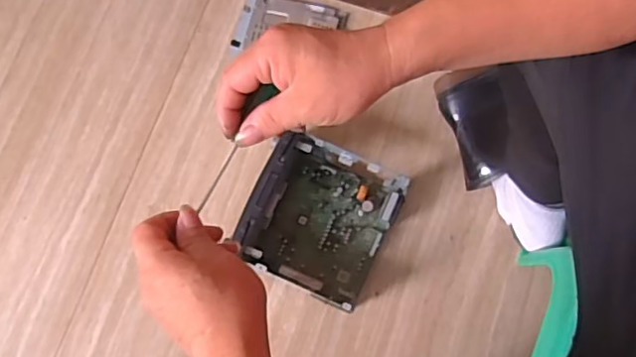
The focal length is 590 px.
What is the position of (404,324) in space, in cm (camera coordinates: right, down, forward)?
(11.7, 19.7, 79.0)

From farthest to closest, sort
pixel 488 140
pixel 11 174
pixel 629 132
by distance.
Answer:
1. pixel 11 174
2. pixel 488 140
3. pixel 629 132

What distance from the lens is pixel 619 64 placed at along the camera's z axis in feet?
1.485

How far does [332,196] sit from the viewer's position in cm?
81.5

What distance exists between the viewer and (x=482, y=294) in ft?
2.618

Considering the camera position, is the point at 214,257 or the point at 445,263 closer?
the point at 214,257

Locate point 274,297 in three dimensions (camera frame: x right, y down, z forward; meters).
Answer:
(-0.059, 0.164, 0.807)

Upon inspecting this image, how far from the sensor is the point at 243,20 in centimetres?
90.2

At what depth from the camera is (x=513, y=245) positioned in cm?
81.2

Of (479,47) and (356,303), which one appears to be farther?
(356,303)

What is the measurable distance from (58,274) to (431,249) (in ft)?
1.716

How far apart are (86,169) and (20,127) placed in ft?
0.396

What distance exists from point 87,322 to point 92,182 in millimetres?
197

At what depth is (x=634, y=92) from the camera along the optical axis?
1.479ft

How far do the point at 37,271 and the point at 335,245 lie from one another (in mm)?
420

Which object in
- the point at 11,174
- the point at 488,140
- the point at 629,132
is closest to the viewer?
the point at 629,132

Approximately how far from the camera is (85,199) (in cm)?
84.8

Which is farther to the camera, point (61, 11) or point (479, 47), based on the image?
point (61, 11)

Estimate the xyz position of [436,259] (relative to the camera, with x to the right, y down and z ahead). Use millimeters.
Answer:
(164, 112, 812)

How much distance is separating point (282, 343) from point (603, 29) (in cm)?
55.8

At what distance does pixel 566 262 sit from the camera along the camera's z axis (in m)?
0.640

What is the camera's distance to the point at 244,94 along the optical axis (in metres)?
0.408

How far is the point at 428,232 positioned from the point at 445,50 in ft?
1.511
